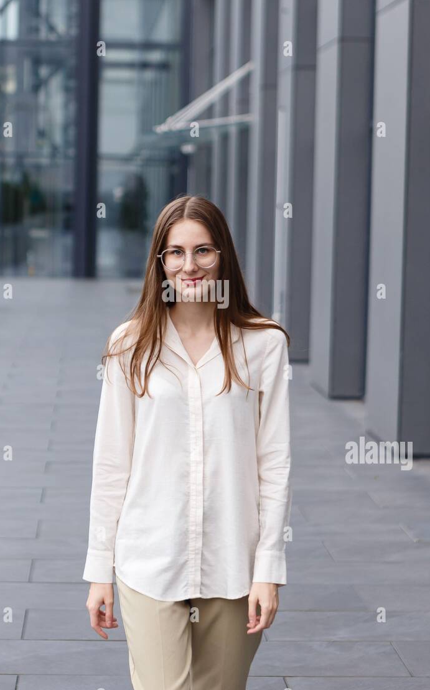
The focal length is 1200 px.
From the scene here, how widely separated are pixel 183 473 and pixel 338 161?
8.93m

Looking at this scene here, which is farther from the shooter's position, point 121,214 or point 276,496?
point 121,214

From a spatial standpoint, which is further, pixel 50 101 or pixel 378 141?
pixel 50 101

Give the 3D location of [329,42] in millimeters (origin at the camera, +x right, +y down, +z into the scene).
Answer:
(1134, -2996, 11853)

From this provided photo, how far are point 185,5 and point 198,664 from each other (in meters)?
27.4

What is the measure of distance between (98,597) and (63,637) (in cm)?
208

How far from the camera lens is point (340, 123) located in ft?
37.6

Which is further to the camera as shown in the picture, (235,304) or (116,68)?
(116,68)

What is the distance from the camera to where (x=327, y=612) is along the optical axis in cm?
539

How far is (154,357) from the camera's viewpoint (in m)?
2.92

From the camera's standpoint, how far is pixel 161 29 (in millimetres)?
29147

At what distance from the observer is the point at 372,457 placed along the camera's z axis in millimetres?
9023

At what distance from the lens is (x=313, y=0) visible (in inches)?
535

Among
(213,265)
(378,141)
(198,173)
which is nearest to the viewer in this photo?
(213,265)

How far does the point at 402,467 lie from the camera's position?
342 inches

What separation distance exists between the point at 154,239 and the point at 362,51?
8899 mm

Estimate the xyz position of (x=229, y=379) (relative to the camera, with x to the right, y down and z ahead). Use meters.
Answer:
(0.03, 0.08, 2.89)

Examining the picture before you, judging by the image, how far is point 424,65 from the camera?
342 inches

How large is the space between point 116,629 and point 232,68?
16.7 metres

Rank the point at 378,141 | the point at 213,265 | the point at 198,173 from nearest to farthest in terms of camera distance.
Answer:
the point at 213,265 → the point at 378,141 → the point at 198,173

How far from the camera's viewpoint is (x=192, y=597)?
2.88m

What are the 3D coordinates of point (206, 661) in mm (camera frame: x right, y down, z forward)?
(-22, 777, 2961)

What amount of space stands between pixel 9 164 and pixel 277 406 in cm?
2694
